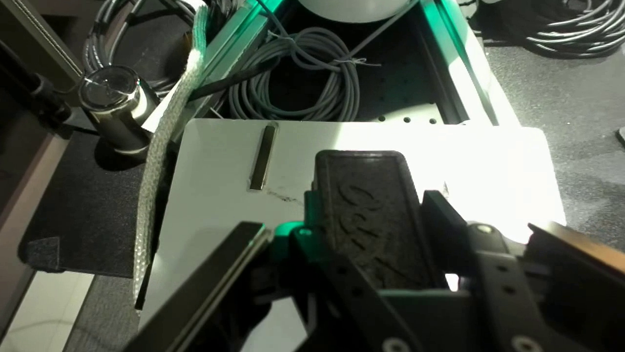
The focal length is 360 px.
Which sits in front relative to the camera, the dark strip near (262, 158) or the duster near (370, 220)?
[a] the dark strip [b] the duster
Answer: b
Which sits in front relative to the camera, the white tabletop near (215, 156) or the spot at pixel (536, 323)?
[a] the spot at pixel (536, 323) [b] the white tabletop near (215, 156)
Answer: a
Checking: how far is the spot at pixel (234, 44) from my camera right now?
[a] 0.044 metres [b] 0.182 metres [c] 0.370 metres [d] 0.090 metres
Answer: c
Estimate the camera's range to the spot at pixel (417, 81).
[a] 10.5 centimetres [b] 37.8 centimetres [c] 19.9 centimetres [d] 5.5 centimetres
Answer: b
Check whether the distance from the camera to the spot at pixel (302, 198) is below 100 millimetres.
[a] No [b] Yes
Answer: a
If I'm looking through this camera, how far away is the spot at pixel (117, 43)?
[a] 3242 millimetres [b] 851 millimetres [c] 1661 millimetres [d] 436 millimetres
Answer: d
